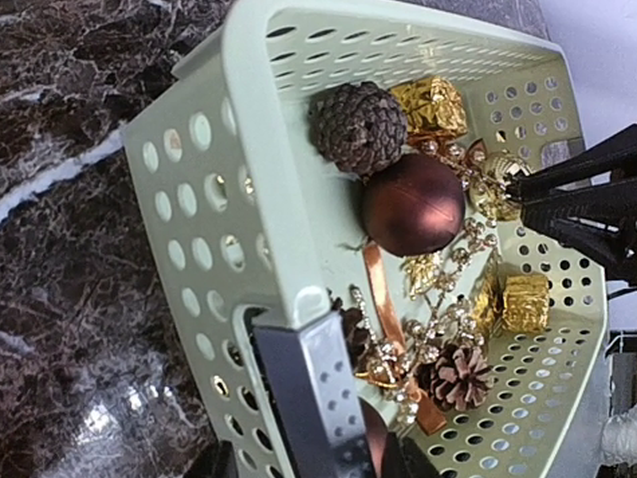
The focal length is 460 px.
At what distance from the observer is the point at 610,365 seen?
760mm

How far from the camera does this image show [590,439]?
2.087ft

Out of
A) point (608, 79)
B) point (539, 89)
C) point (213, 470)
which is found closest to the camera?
point (213, 470)

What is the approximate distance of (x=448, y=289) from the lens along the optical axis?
0.266 metres

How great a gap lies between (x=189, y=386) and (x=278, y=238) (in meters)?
0.097

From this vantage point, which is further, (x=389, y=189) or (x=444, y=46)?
(x=389, y=189)

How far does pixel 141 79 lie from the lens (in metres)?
0.146

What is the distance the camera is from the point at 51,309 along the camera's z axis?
121 mm

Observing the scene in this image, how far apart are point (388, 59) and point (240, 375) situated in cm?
12.2

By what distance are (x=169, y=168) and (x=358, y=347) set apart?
0.125 m

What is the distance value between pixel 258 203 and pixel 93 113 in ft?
0.292

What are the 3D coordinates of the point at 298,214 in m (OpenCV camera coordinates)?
(-0.004, -0.005, 0.084)

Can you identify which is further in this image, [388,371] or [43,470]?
[388,371]

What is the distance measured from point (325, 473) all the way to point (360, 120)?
0.134m

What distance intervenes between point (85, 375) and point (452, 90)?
22.0 centimetres

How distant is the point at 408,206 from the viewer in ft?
0.632

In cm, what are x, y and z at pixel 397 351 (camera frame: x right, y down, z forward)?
(4.0, 5.7, 22.7)

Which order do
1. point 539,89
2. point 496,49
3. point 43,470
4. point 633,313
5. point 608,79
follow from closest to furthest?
point 43,470 < point 496,49 < point 539,89 < point 608,79 < point 633,313

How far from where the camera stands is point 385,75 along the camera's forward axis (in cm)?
19.7

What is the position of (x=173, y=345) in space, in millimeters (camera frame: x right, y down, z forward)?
(-49, 37, 150)

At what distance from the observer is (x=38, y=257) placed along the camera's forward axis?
0.119m

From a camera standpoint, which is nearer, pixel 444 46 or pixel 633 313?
pixel 444 46

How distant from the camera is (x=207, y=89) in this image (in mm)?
87
